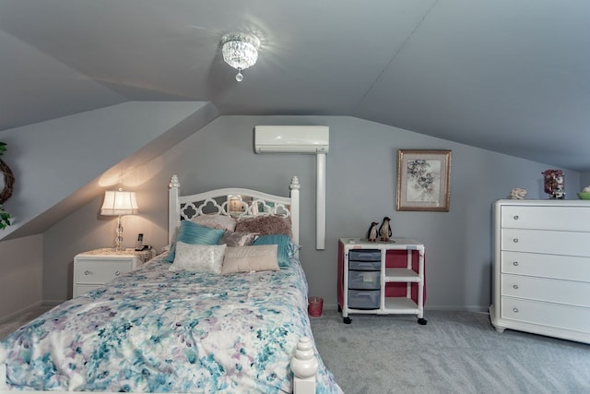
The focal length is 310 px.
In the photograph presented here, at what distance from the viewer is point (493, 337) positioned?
111 inches

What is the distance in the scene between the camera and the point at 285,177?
3562mm

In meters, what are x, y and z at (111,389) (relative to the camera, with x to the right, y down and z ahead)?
(-0.83, 0.86, 1.41)

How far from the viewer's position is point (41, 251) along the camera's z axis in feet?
11.5

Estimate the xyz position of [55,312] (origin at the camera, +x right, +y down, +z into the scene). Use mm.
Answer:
(-1221, 588, 1603)

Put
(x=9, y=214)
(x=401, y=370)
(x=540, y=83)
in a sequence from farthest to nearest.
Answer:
(x=9, y=214), (x=401, y=370), (x=540, y=83)

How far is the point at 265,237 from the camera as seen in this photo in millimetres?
2861

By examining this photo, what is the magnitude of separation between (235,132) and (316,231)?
145cm

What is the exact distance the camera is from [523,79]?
1.90 meters

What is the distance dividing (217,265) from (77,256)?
5.21 ft

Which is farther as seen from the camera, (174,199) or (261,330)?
(174,199)

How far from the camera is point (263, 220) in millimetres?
3084

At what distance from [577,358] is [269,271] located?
2.50 metres

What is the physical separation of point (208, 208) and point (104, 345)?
213 centimetres

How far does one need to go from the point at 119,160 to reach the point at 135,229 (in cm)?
92

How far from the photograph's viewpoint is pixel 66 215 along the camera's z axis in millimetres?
3477

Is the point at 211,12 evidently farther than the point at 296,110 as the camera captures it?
No

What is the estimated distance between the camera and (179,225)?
10.9 feet

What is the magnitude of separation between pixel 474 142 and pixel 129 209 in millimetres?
3687

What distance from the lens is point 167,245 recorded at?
3324mm

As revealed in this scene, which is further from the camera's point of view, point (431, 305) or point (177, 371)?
point (431, 305)

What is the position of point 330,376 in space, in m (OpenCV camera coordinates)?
(0.18, 0.89, 1.56)

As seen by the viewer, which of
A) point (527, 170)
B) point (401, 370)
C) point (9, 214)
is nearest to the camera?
point (401, 370)
